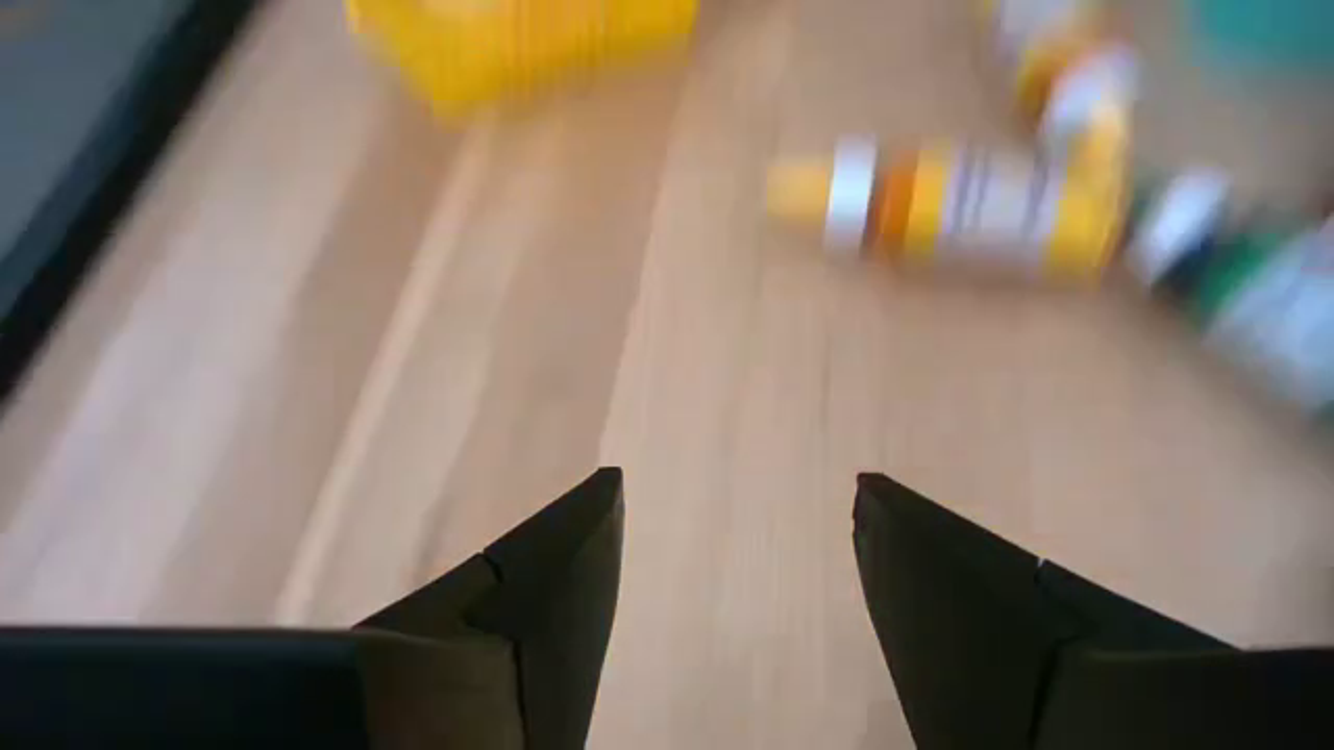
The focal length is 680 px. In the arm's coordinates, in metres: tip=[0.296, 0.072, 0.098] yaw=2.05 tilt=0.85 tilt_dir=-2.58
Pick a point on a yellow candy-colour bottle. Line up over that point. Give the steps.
Yellow candy-colour bottle: pixel (951, 205)
Spot straight below the gripper: (743, 614)
Gap right in the picture ≈ 0.076 m
Gap up in the picture ≈ 0.125 m
Picture right, in the arm's axes = (cos(yaw), sin(yaw)) = (cos(2.05), sin(2.05)) = (-0.461, 0.887)
Picture up, in the arm's axes = (-sin(yaw), cos(yaw)) = (-0.887, -0.461)
Move = gap right × picture right + gap up × picture up = 0.076 × (-0.461, 0.887) + 0.125 × (-0.887, -0.461) = (-0.146, 0.010) m
Goal = tip + move = (0.296, 0.072) + (-0.146, 0.010) = (0.150, 0.082) m
Length of the move = √((-0.146)² + 0.010²) = 0.146 m
Already lined up (within 0.02 m)? 0.146 ≥ 0.02, so no
